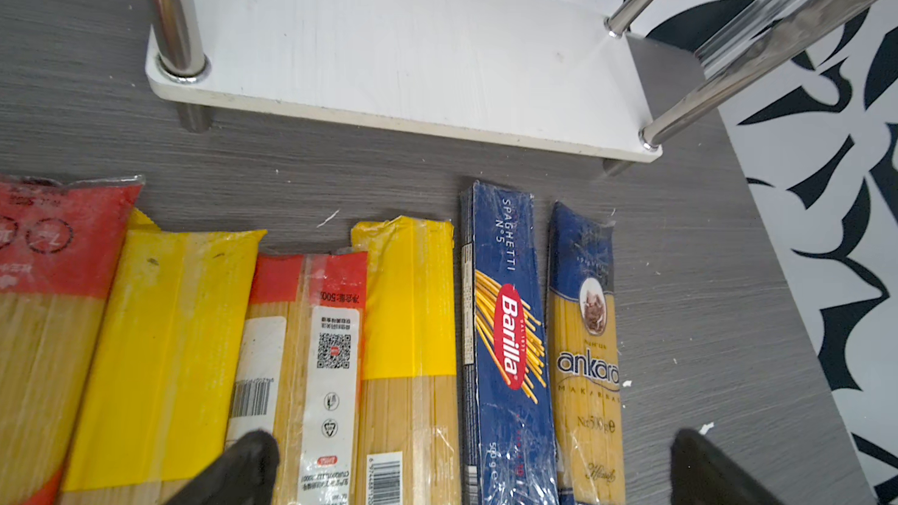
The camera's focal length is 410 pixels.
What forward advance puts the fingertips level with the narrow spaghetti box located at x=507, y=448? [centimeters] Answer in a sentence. Along where the gripper points, the separation between its tips and the narrow spaghetti box located at x=507, y=448 is 14.5 cm.
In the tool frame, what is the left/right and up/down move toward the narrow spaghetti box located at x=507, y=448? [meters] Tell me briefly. Move the gripper 0.036 m right and 0.194 m down.
